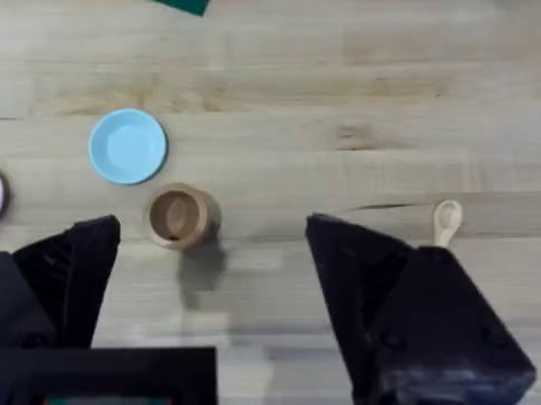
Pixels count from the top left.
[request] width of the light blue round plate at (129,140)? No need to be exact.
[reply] 8 cm
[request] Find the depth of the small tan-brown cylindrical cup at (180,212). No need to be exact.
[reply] 38 cm
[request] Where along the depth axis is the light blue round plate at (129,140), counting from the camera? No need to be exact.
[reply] 43 cm
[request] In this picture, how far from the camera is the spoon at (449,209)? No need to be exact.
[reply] 40 cm
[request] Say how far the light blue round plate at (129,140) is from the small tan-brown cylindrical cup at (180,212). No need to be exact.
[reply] 10 cm
